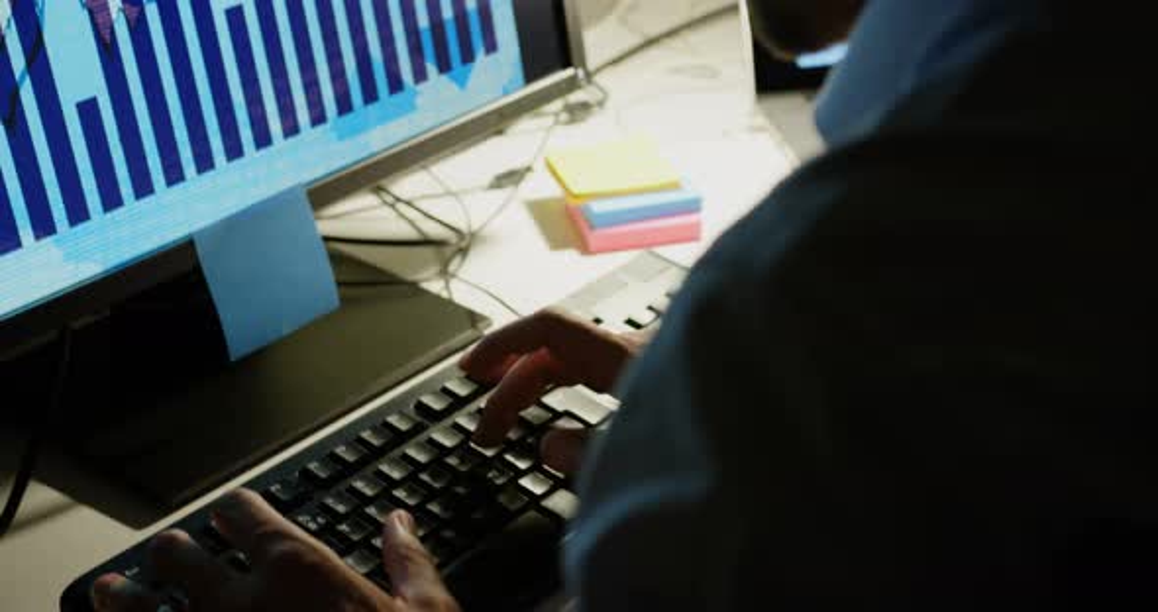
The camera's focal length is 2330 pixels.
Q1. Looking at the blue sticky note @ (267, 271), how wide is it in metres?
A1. 0.07 metres

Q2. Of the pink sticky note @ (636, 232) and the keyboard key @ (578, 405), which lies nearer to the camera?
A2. the keyboard key

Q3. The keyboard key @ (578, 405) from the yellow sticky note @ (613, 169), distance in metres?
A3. 0.27 metres

